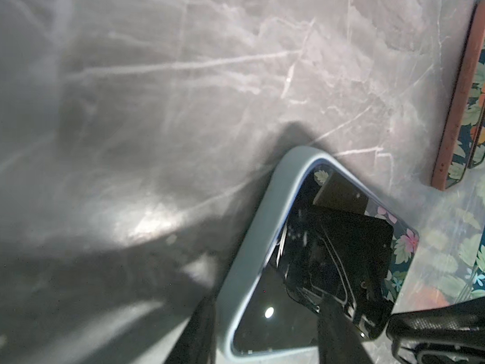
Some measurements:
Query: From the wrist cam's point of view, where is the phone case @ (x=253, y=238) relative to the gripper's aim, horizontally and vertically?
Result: left by 0.5 cm, then up by 1.4 cm
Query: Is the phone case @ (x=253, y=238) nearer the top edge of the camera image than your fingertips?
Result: yes
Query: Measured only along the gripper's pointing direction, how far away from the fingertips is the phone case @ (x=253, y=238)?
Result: about 1.7 cm
